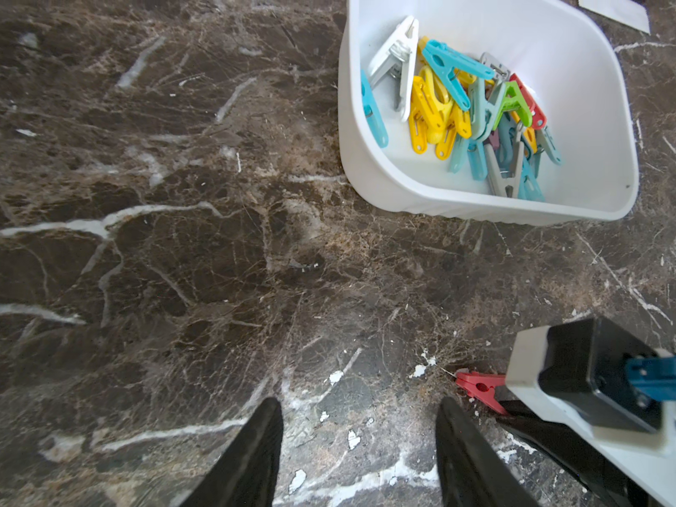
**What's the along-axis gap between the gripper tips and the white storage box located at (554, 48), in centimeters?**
Approximately 23.8 cm

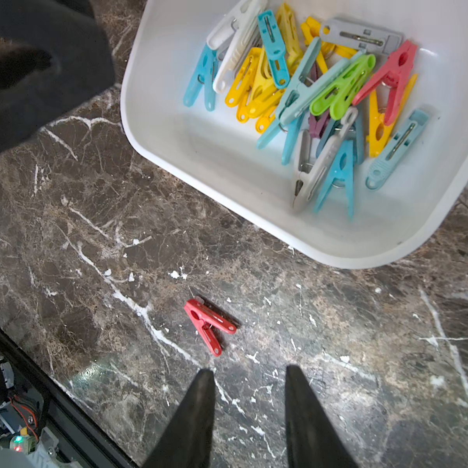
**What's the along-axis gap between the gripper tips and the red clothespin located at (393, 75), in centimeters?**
Approximately 14.2 cm

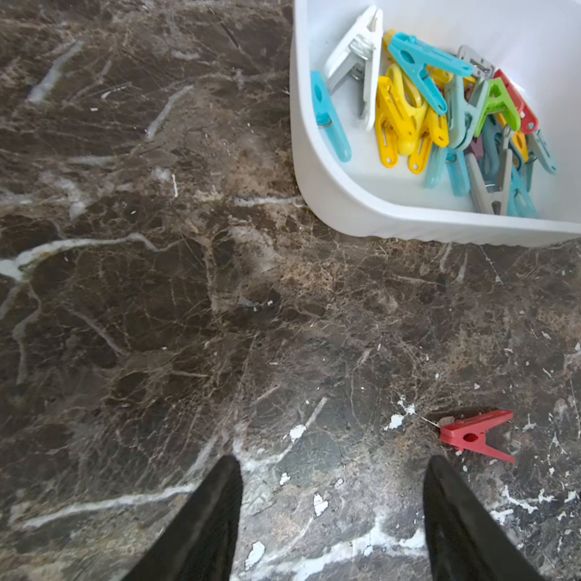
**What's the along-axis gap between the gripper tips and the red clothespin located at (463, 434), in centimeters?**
Approximately 8.1 cm

